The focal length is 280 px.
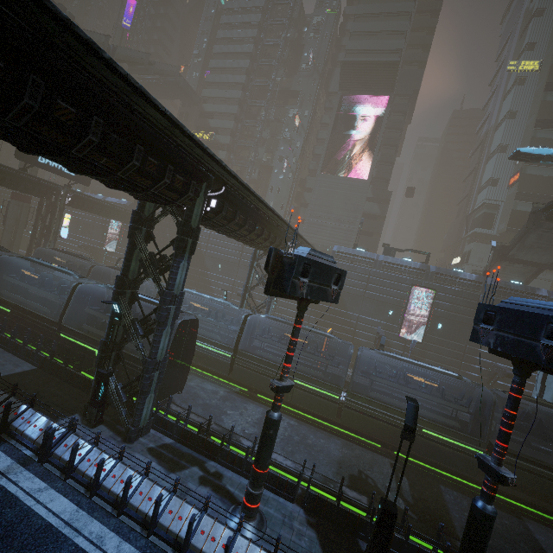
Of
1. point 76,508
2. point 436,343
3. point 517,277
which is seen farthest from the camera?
point 517,277

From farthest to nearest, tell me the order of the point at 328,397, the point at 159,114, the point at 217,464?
1. the point at 328,397
2. the point at 217,464
3. the point at 159,114

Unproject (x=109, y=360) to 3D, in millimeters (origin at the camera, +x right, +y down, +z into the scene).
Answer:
(-7346, 3701, 12148)

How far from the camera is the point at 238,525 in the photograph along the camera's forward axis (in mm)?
8094

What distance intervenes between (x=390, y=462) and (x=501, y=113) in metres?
64.6

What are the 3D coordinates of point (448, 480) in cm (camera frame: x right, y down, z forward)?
(1052, 1247, 1688)

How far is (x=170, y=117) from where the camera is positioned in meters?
7.61

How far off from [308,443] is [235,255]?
28.4 meters

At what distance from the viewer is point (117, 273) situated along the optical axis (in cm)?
4759

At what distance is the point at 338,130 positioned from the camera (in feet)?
221

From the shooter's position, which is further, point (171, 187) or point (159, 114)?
point (171, 187)

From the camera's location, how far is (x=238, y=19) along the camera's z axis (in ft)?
179

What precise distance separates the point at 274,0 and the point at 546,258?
210 feet

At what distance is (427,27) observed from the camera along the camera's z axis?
157ft

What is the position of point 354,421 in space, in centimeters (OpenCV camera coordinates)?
(512, 948, 1811)

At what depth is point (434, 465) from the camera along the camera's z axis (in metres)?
17.4

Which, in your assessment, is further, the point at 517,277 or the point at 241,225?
the point at 517,277

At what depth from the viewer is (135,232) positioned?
40.5 ft

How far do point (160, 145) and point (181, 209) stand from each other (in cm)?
437

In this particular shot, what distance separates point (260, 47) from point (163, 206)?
58.7m

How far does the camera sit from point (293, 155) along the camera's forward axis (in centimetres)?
5234

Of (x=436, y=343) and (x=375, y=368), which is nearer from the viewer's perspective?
(x=375, y=368)

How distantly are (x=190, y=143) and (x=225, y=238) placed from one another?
32331 mm
